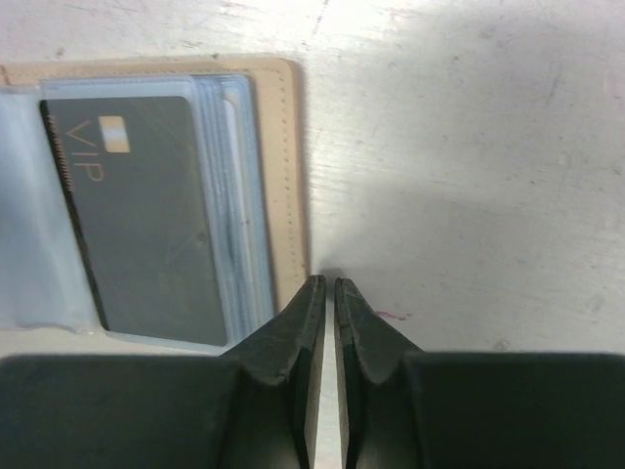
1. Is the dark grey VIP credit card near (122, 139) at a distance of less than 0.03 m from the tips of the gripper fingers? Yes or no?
No.
